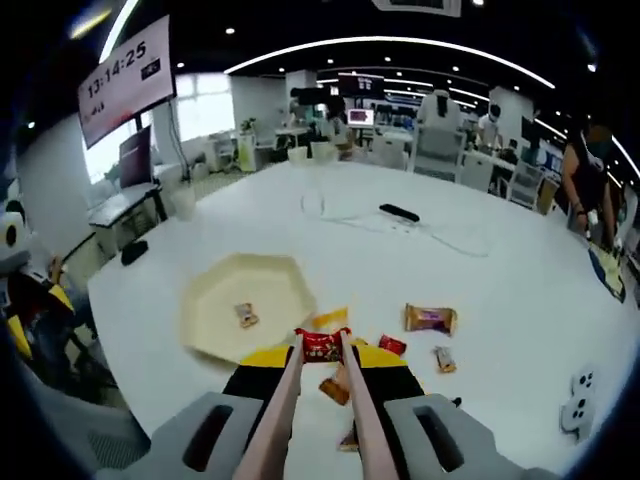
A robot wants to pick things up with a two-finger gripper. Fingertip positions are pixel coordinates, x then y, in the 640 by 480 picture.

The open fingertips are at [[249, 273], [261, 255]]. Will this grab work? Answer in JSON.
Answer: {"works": true}

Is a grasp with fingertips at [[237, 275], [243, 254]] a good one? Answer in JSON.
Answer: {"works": true}

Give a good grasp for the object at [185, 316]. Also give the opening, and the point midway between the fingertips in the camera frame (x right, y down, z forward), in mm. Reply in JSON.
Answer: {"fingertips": [[284, 277], [304, 269]], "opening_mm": 39, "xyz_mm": [-47, 42, 348]}

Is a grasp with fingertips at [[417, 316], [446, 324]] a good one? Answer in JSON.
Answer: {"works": false, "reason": "too_narrow"}

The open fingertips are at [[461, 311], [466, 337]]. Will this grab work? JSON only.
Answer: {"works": false, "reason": "misses"}

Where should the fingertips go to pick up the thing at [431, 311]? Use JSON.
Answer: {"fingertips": [[420, 306], [447, 339]]}

